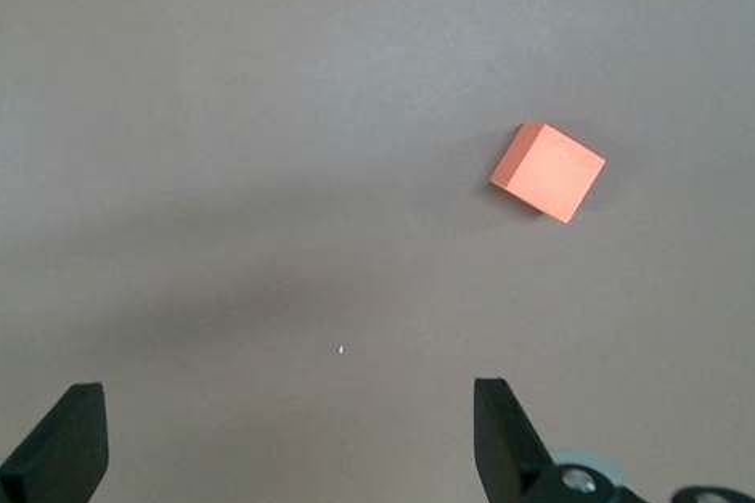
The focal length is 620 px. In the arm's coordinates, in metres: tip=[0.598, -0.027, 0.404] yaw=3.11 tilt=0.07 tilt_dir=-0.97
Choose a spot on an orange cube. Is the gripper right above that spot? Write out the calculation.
Orange cube: at (546, 169)
Going straight down, the gripper lands at: (335, 204)
Gap right in the image ~ 0.174 m
Gap up in the image ~ 0.035 m
Image right, in the arm's axes = (cos(yaw), sin(yaw)) = (cos(3.11), sin(3.11)) = (-1.000, 0.032)
Image up, in the arm's axes = (-sin(yaw), cos(yaw)) = (-0.032, -1.000)
Move = gap right * image right + gap up * image up = 0.174 * (-1.000, 0.032) + 0.035 * (-0.032, -1.000) = (-0.175, -0.029) m
New position = tip + move = (0.598, -0.027) + (-0.175, -0.029) = (0.423, -0.056) m
Length of the move = sqrt((-0.175)**2 + (-0.029)**2) = 0.177 m
Lined up (within 0.02 m)? 0.177 >= 0.02, so no
